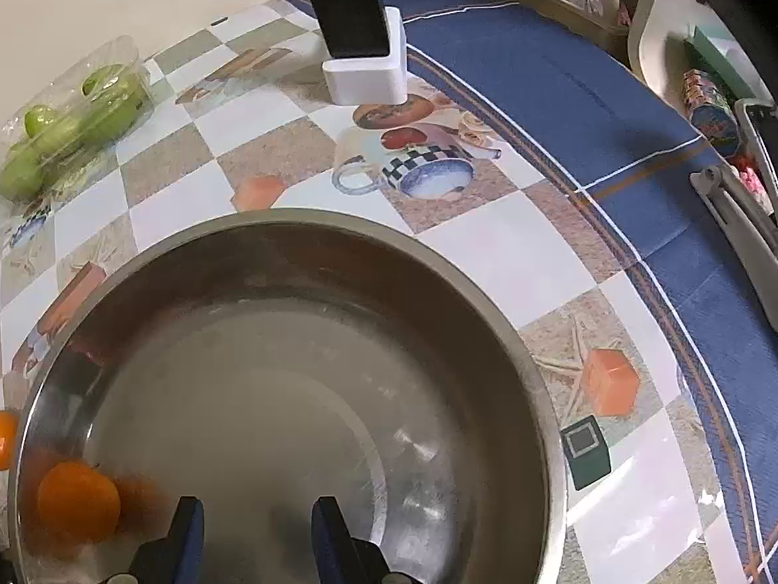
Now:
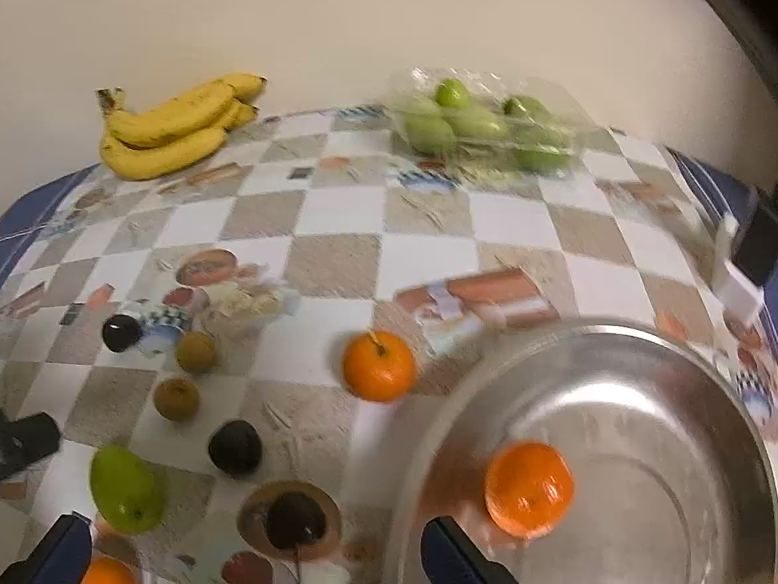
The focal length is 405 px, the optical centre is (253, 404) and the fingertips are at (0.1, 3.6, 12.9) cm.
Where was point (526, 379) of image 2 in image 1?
[69, 387]
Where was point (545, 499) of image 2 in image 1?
[70, 508]
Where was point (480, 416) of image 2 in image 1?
[42, 446]
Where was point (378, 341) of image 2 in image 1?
out of view
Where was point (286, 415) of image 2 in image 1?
out of view
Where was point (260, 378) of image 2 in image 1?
out of view
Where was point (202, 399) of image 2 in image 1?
out of view
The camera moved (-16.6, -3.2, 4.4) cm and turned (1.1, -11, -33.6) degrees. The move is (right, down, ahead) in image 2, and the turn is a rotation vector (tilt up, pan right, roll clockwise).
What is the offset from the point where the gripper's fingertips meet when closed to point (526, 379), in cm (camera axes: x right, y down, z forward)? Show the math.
Match in image 1: (69, 387)
Lens distortion: too large to triangulate
Depth by eye ≈ 15.9 cm
Right of the camera ≈ 12.9 cm
Down from the camera ≈ -1.2 cm
From the fingertips = (right, down, depth) − fingertips = (12.9, -1.2, 15.9) − (0.1, 3.6, 12.9) = (12.8, -4.8, 3.0) cm
Is that point where the fingertips would close? no
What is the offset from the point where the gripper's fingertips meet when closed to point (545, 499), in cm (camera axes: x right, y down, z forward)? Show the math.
Match in image 1: (70, 508)
Lens distortion: too large to triangulate
Depth by eye ≈ 12.5 cm
Right of the camera ≈ 11.4 cm
Down from the camera ≈ 3.7 cm
From the fingertips = (right, down, depth) − fingertips = (11.4, 3.7, 12.5) − (0.1, 3.6, 12.9) = (11.3, 0.1, -0.4) cm
Is that point where the fingertips would close? no
